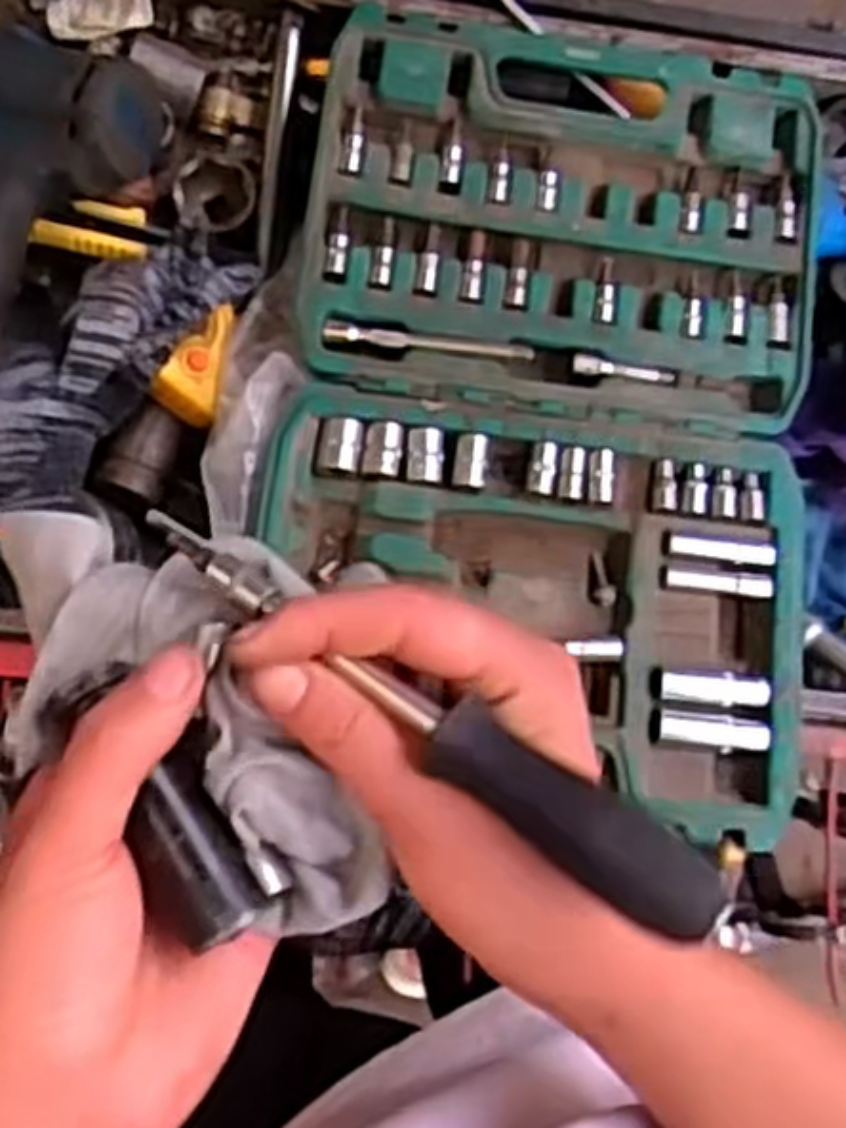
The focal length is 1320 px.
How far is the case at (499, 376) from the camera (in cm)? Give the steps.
Opposite edges: (701, 56), (706, 845)
Real size ≈ 37.4 cm
Size in pixels = √((706 − 701)² + (845 − 56)²) = 789 px
Depth = focal length × real size ÷ size in pixels = 1320 × 37.4 ÷ 789 = 62.6 cm
